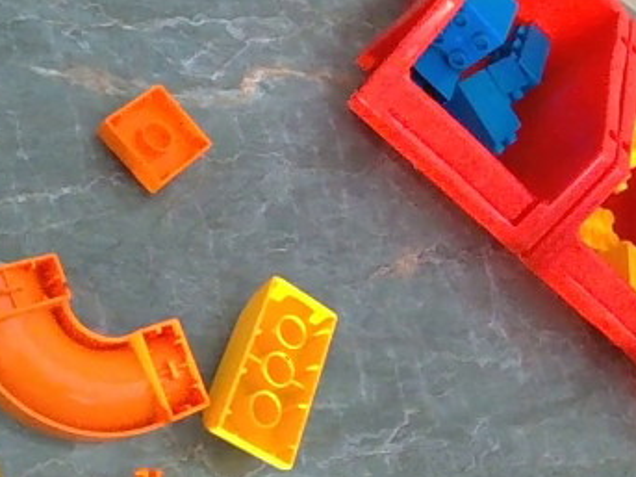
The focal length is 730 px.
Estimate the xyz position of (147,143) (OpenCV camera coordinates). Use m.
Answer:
(-0.064, -0.036, 0.277)

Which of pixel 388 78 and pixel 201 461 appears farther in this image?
pixel 388 78

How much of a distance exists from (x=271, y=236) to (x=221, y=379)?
7.4 centimetres

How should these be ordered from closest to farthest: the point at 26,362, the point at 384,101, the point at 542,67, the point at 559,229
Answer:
the point at 26,362 → the point at 384,101 → the point at 559,229 → the point at 542,67

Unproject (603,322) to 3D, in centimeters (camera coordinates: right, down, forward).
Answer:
(15.4, 4.5, 38.7)

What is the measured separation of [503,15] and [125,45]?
189 mm

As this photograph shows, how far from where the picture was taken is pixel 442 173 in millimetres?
347

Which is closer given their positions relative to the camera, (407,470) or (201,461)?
(201,461)

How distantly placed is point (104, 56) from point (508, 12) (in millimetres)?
204

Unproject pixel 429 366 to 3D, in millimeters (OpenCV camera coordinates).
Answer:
(52, 60, 341)

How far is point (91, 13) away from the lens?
298 mm

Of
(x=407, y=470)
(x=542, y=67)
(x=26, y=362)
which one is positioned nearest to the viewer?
(x=26, y=362)

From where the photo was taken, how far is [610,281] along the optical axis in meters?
0.380

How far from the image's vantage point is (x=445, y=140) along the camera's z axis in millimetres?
344

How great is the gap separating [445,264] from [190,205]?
0.143 meters

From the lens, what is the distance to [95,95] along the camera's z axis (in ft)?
0.939

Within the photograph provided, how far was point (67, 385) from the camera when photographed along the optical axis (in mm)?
231

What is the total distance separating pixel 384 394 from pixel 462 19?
184mm

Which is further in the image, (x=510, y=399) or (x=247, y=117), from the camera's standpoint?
(x=510, y=399)

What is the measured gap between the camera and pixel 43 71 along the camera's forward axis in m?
0.276

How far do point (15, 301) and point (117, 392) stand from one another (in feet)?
0.140

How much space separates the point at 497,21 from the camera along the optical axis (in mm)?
359

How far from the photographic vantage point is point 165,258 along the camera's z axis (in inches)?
10.98
